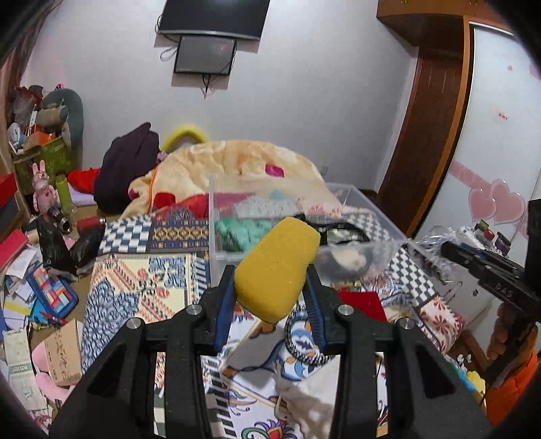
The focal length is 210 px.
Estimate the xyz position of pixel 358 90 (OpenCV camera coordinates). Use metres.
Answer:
(0.828, -1.207, 1.573)

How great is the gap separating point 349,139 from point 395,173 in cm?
73.8

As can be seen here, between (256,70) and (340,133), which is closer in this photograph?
(256,70)

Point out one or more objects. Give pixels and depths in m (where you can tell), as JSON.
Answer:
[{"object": "clear plastic bin", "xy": [372, 248]}, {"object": "black-white cord", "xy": [300, 351]}, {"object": "yellow sponge", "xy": [276, 269], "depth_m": 0.108}]

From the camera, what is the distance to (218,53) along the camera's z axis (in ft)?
3.455

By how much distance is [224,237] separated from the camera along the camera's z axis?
9.80 inches

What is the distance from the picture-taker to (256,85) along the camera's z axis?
1.338m

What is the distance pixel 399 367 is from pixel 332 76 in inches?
76.66

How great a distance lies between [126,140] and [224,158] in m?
0.481

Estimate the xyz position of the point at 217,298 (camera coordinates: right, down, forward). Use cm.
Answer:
(-2.4, 3.5, 8.5)

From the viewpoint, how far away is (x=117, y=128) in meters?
1.132

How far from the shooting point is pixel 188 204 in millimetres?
470

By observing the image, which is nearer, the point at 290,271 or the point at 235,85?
the point at 290,271

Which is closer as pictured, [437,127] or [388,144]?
[437,127]

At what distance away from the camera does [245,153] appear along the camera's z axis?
0.831 meters

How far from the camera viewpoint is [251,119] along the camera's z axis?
4.889 feet

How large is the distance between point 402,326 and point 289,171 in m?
0.856

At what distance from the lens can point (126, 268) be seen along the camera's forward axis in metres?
0.217
